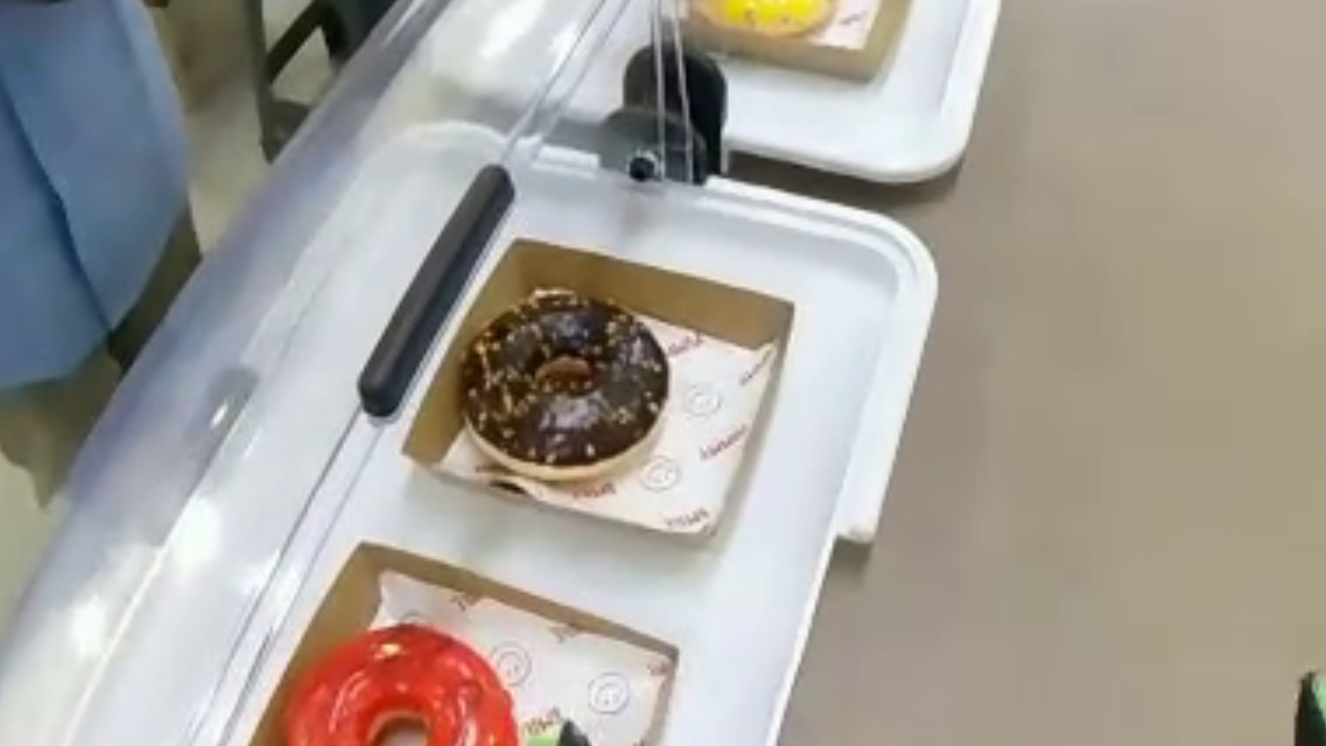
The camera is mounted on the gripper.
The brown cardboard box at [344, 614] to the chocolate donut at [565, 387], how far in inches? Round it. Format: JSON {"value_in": 5}
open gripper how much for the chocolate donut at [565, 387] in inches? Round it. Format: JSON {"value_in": 4}
